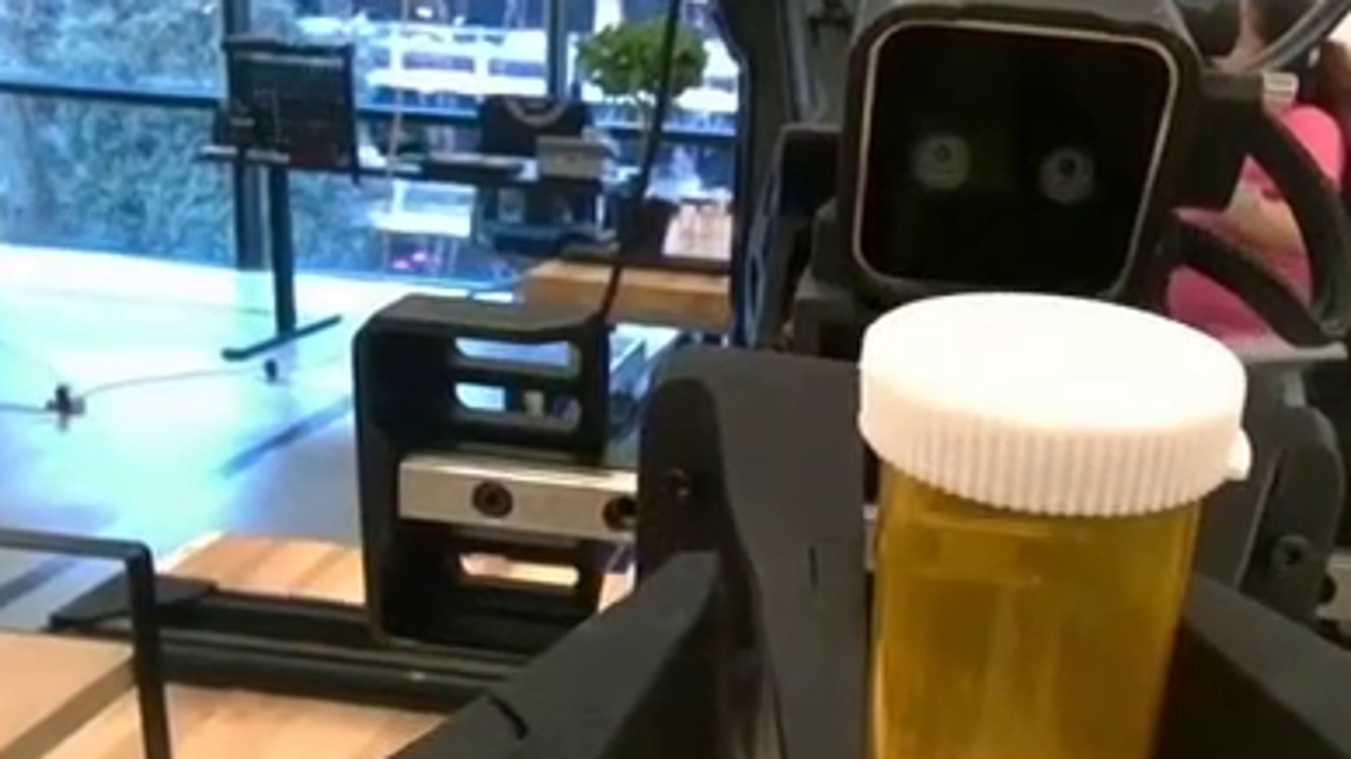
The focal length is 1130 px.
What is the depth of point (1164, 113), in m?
0.162
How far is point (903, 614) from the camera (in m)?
0.082
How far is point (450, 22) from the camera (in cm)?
399.0
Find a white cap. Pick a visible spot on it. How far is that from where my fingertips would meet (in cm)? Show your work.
Where the fingertips would meet: pixel (906, 601), depth ≈ 11.0 cm
White cap: pixel (1049, 405), depth ≈ 7.3 cm
Ahead = object depth − fingertip depth = 7.3 − 11.0 = -3.7 cm
Right of the fingertips ≈ 0.6 cm
Down from the fingertips ≈ -1.9 cm
Straight-line distance = √(ahead² + right² + down²) = √((-3.7)² + 0.6² + (-1.9)²) = 4.2 cm
